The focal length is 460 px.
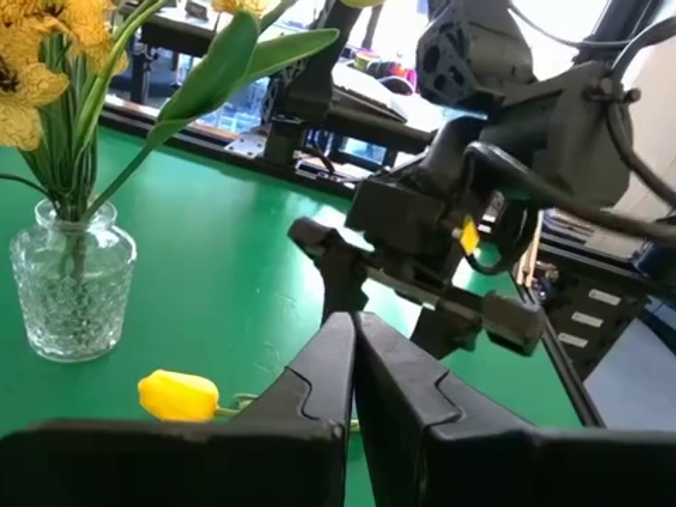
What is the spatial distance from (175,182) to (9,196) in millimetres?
203

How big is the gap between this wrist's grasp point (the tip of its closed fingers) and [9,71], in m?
0.168

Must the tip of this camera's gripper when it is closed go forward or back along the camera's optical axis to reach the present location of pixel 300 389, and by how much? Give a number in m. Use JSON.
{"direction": "back", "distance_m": 0.042}

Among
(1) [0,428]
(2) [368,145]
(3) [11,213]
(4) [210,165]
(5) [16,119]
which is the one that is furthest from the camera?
(2) [368,145]

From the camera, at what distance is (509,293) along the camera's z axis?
594mm

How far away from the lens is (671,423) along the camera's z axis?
84.93 inches

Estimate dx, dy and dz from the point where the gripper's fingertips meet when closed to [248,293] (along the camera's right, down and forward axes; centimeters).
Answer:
(-8.7, 1.8, 32.1)

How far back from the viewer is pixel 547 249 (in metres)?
0.742

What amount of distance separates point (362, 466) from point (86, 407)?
0.590 ft

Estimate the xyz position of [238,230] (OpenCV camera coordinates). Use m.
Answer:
(-0.119, -0.028, 0.537)

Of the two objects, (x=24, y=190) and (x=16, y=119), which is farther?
(x=24, y=190)

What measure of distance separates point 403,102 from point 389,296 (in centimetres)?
99.6

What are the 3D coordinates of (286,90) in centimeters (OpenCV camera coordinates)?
(-7.2, -22.4, 62.7)

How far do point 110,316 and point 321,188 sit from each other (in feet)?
1.571

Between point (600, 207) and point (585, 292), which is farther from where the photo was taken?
point (585, 292)

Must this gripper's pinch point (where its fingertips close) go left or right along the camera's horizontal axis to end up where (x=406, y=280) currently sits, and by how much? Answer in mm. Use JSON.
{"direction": "right", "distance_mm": 45}

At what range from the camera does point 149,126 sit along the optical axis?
739 mm

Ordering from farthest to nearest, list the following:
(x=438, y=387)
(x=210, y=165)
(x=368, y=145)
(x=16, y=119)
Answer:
(x=368, y=145)
(x=210, y=165)
(x=16, y=119)
(x=438, y=387)

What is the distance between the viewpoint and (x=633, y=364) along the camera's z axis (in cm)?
255.9

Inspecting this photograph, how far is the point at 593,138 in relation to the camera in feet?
0.892

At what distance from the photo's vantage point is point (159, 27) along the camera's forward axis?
102.1 cm

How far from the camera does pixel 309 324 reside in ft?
1.361

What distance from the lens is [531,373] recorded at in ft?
1.453

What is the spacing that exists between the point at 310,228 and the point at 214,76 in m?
0.158

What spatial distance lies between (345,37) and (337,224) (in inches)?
9.24

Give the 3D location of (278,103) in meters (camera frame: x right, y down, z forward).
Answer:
(-0.086, -0.213, 0.645)
